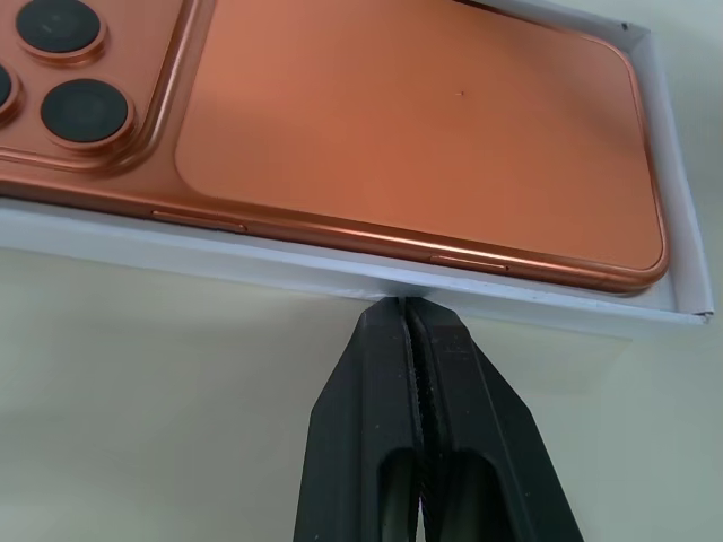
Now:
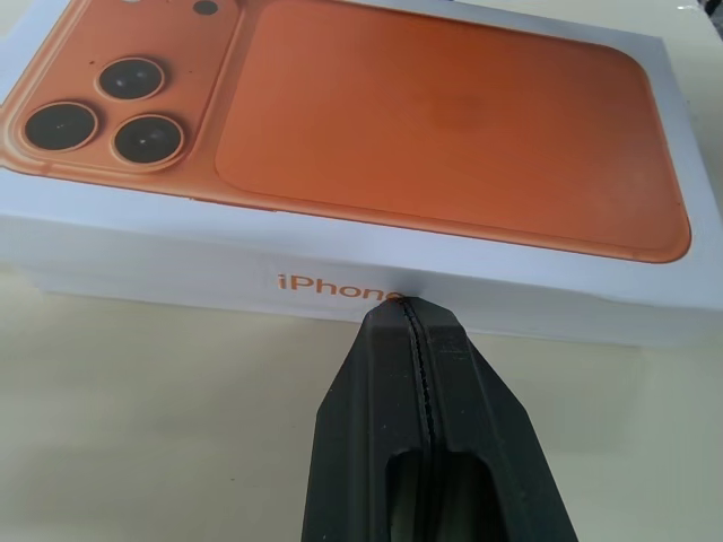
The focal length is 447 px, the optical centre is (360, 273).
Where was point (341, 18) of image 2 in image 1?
out of view
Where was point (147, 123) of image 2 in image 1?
moved
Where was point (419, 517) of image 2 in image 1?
on the gripper
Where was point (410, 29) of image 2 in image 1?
out of view
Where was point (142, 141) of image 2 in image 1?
moved
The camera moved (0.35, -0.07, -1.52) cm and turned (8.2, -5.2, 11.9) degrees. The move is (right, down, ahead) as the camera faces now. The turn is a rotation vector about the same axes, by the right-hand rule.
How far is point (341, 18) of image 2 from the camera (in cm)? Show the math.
Same point in image 1: out of view, so can't triangulate
Depth by eye ≈ 11.4 cm
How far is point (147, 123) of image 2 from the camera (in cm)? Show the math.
Same point in image 1: it moved, so can't triangulate
Depth by eye ≈ 9.5 cm
